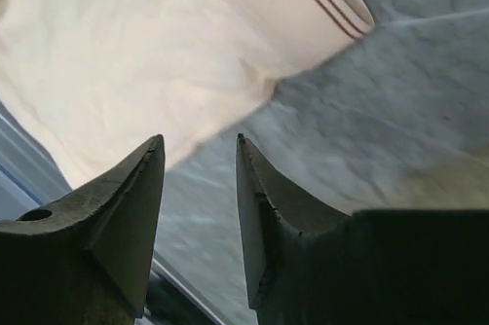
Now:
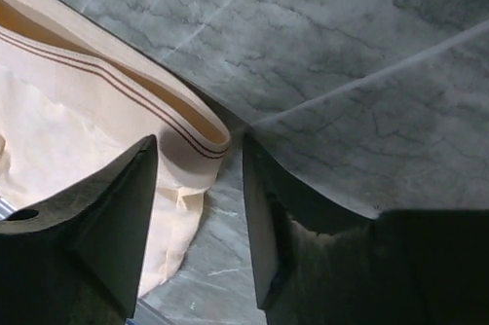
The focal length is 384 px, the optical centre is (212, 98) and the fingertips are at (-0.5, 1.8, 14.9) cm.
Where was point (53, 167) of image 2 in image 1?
[75, 28]
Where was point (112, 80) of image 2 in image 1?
out of view
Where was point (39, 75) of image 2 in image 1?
out of view
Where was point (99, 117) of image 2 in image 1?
out of view
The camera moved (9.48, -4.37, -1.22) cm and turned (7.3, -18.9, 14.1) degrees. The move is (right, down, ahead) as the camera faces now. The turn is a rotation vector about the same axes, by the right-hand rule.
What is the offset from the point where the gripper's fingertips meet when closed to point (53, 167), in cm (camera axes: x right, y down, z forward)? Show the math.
Match in image 1: (75, 28)
Lens distortion: small
Without the rotation = (75, 28) rotated by (-7.3, 18.9, -14.1) degrees = (201, 98)
Parallax in x = 201 - 53 = 148 px
Pixels from centre = 201 - 212 = -11 px
Depth = (focal length × move right - pixels from centre × move ahead) / parallax = (384 × 9.48 - (-11) × (-1.22)) / 148 = (3640.32 - 13.42) / 148 = 3626.9 / 148 = 24.5 cm
Right of the camera = (x - centre x) × depth / focal length = (53 - 212) × 24.5 / 384 = -10.1 cm
Down from the camera = (y - centre y) × depth / focal length = (167 - 98) × 24.5 / 384 = 4.4 cm
From the fingertips = (right, down, depth) - fingertips = (-10.1, 4.4, 24.5) - (-0.5, 1.8, 14.9) = (-9.6, 2.6, 9.6) cm
Between the fingers? no
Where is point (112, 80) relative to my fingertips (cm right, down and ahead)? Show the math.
Match in image 1: out of view, so can't triangulate
Depth ≈ 15.6 cm
Right of the camera = (x - centre x) × depth / focal length = (112 - 212) × 15.6 / 384 = -4.1 cm
Down from the camera = (y - centre y) × depth / focal length = (80 - 98) × 15.6 / 384 = -0.7 cm
From the fingertips = (right, down, depth) - fingertips = (-4.1, -0.7, 15.6) - (-0.5, 1.8, 14.9) = (-3.6, -2.5, 0.7) cm
Between the fingers? no
